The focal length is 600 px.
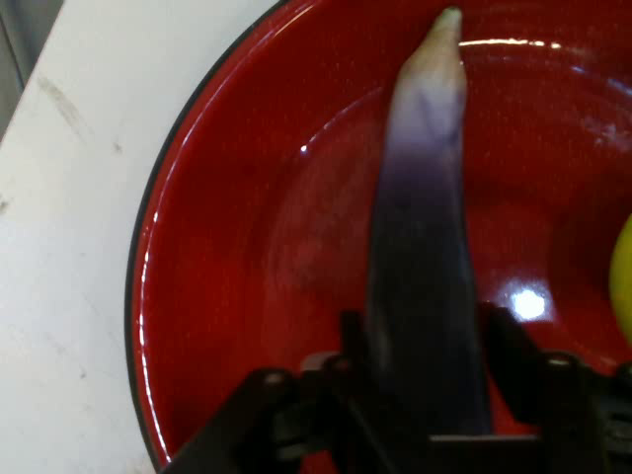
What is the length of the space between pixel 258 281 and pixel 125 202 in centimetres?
6.2

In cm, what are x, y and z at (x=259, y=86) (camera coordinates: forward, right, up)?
(19.9, -1.9, 5.0)

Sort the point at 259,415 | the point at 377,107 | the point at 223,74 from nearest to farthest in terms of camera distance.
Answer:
the point at 259,415 < the point at 223,74 < the point at 377,107

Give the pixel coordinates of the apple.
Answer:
(625, 276)

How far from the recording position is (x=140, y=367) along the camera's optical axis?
0.633ft

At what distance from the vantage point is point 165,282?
20.0cm

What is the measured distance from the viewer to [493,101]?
0.22 m

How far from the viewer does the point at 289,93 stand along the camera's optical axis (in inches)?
8.18

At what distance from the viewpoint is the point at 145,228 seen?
191mm

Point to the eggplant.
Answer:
[420, 197]

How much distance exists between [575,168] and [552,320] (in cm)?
5.5

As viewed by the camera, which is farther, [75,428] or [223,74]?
[75,428]

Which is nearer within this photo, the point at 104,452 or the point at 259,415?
the point at 259,415

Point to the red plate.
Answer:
(247, 247)

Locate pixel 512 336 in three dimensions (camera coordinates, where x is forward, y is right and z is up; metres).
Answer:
(0.159, 0.052, -0.026)

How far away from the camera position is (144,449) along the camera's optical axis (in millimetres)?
231

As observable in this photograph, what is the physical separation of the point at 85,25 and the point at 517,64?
0.17m

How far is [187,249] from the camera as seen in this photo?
0.21 m

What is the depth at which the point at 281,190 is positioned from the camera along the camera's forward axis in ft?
0.73

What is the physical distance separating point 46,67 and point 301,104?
0.356 feet
